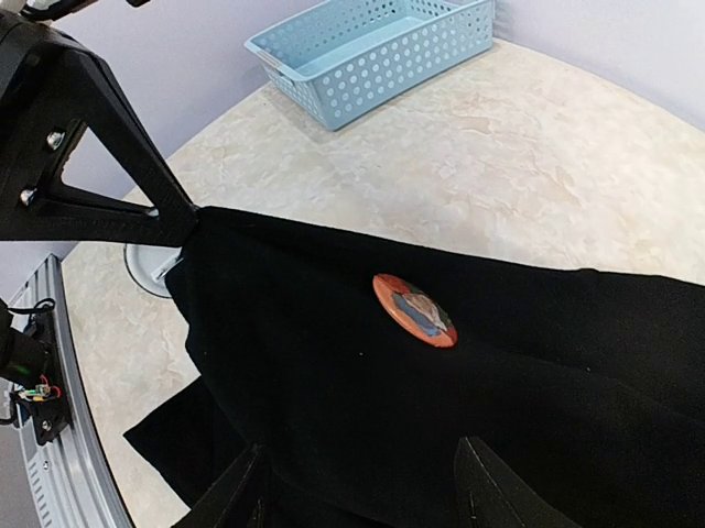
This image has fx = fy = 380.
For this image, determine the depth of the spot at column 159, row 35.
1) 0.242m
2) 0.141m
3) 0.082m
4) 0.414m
4)
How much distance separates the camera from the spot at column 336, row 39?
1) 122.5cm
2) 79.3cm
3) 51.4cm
3)
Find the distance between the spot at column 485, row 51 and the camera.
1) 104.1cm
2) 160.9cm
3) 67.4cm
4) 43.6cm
4)
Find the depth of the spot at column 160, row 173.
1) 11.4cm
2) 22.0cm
1)
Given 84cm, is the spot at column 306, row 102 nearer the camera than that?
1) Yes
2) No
1)
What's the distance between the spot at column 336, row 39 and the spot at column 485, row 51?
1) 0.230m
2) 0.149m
1)
